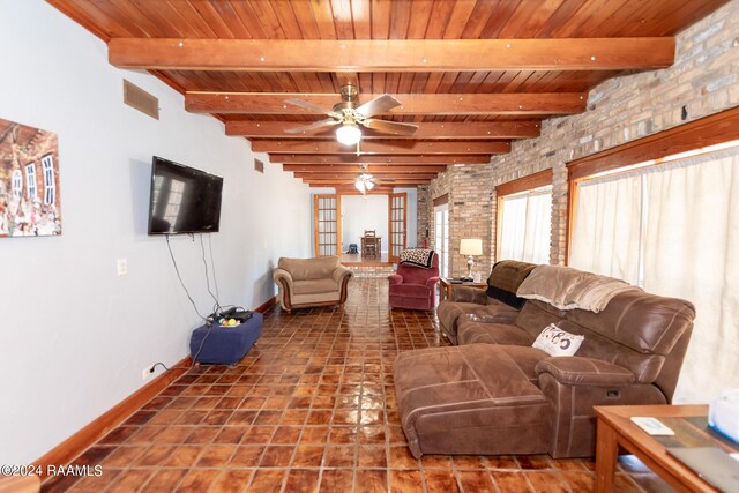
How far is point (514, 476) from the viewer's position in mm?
1846

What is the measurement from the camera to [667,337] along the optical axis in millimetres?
1887

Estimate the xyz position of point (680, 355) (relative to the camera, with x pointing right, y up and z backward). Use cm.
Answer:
(183, -64, -193)

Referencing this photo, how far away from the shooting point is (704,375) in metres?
2.06

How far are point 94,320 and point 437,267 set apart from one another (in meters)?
4.54

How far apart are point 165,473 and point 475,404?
1813 mm

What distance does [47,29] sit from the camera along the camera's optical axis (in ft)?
6.09

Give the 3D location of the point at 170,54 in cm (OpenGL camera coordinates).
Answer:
(-136, 130, -222)

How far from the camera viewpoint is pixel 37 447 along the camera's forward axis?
70.3 inches

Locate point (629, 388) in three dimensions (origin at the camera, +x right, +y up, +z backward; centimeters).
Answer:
(152, -83, -191)

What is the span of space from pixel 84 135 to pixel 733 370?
4.18m

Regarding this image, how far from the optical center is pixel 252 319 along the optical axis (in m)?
3.64

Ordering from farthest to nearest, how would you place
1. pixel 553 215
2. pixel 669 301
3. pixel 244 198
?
pixel 244 198, pixel 553 215, pixel 669 301

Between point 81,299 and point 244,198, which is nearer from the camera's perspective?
point 81,299

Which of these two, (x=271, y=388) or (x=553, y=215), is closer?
(x=271, y=388)

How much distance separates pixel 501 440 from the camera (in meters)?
1.93

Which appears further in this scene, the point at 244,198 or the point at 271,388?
the point at 244,198

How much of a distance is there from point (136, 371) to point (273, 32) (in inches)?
106

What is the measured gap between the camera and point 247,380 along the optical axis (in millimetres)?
2994

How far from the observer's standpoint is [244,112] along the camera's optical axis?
125 inches

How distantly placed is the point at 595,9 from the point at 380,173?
5310mm

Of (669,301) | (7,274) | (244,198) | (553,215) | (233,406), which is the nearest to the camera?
(7,274)

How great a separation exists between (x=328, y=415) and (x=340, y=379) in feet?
1.87
